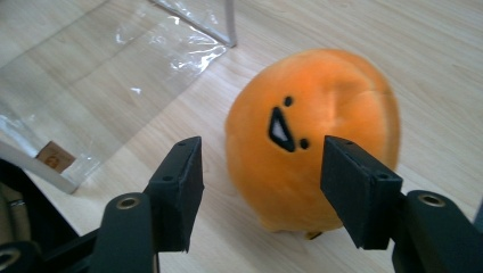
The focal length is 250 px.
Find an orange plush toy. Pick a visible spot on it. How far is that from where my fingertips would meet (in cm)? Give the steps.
Where the fingertips would meet: pixel (260, 150), depth ~ 11.2 cm
Orange plush toy: pixel (319, 94), depth ~ 13.4 cm
Forward = object depth - fingertip depth = 13.4 - 11.2 = 2.2 cm
Right of the fingertips ~ 3.4 cm
Down from the fingertips ~ -2.9 cm
Distance = sqrt(forward**2 + right**2 + down**2) = sqrt(2.2**2 + 3.4**2 + (-2.9)**2) = 5.0 cm
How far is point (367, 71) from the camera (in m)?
0.134
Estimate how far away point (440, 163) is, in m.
0.248
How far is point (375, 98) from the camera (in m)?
0.127
